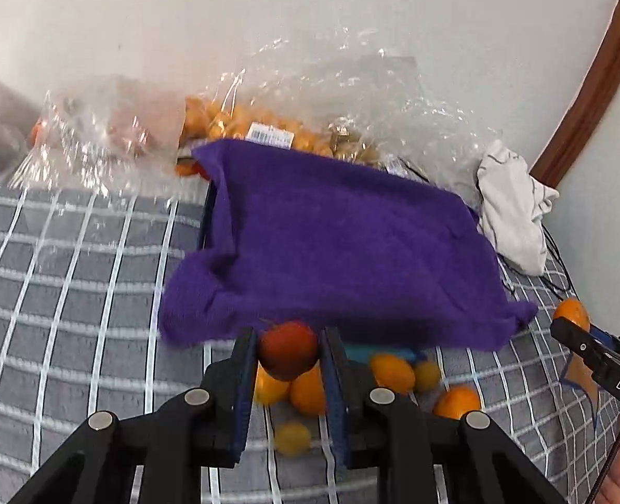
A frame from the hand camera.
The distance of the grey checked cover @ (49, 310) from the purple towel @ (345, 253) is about 0.279m.
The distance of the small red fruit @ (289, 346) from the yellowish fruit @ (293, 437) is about 0.113m.
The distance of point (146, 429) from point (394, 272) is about 0.293m.
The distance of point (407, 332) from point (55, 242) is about 0.325m.
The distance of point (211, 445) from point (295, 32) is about 0.464m.
